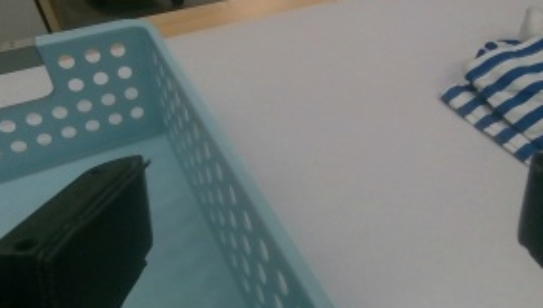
**Question:** Need depth of the spot at pixel (159, 94) from the camera. Round it. Say it as you would aloud.
**Answer:** twenty-seven centimetres

**Question:** Estimate the camera's range to the spot at pixel (299, 71). Round it. Say it as you would aloud.
**Answer:** thirty-six centimetres

**Question:** Depth estimate for the spot at pixel (433, 23), please. Round it. Say it as you would aloud.
**Answer:** forty-two centimetres

**Question:** Of the spot at pixel (33, 268) and the spot at pixel (507, 44), which one is farther from the camera?
**Answer:** the spot at pixel (507, 44)

**Question:** I'd like to know the distance between the spot at pixel (159, 94) and the spot at pixel (486, 284). Round it. Say it as you would aloud.
**Answer:** twenty-two centimetres

